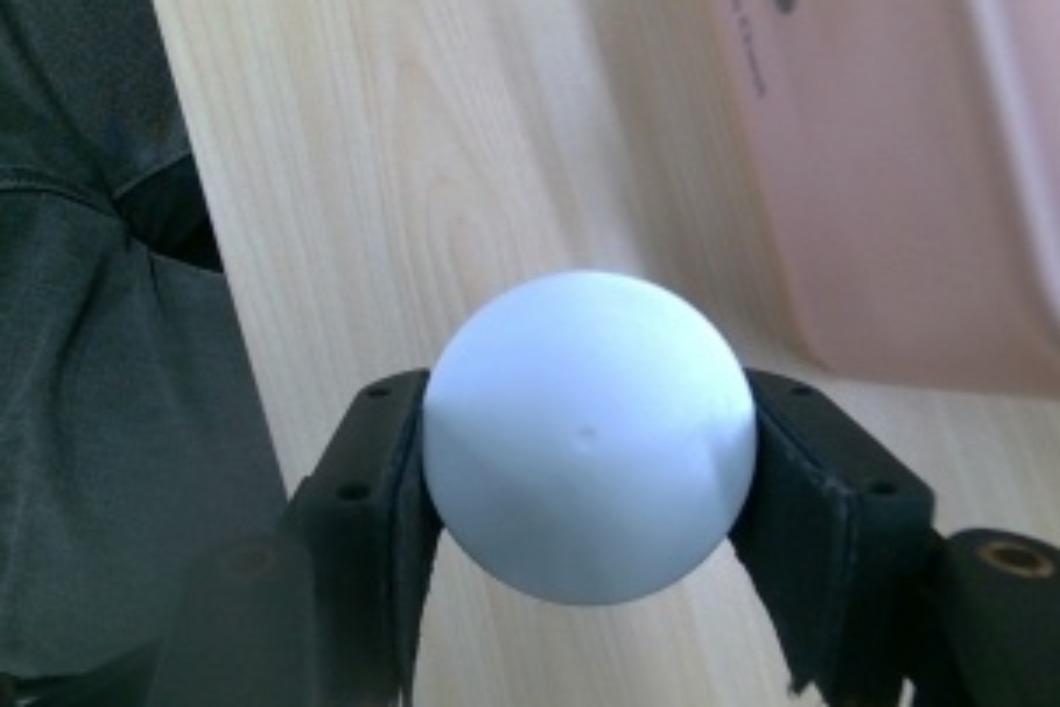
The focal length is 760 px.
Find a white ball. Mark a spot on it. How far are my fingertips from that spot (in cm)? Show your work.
Where the fingertips would meet: pixel (573, 428), depth ~ 11.2 cm
White ball: pixel (589, 411), depth ~ 8.6 cm
Ahead = object depth - fingertip depth = 8.6 - 11.2 = -2.6 cm
Right of the fingertips ~ 0.0 cm
Down from the fingertips ~ -0.3 cm
Straight-line distance = sqrt(ahead**2 + right**2 + down**2) = sqrt((-2.6)**2 + 0.0**2 + (-0.3)**2) = 2.6 cm
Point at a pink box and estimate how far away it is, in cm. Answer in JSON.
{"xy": [1002, 113], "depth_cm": 9.1}
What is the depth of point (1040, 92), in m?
0.212
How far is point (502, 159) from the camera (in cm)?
22.6
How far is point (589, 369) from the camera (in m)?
0.088
